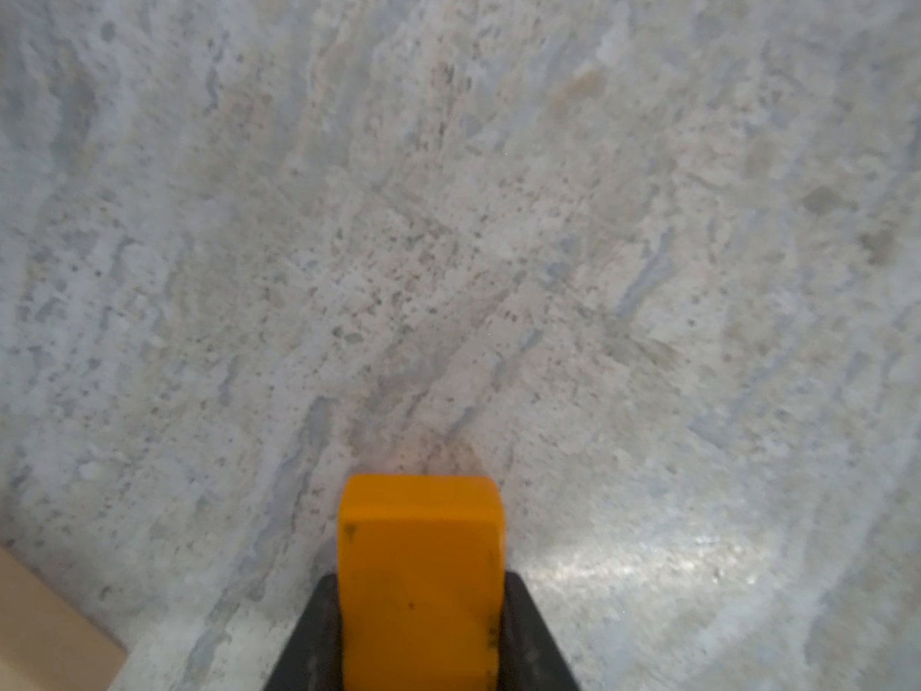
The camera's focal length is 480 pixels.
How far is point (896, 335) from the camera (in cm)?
8.6
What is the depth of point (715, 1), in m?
0.078
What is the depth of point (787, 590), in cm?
9.5
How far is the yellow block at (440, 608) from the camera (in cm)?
7.8
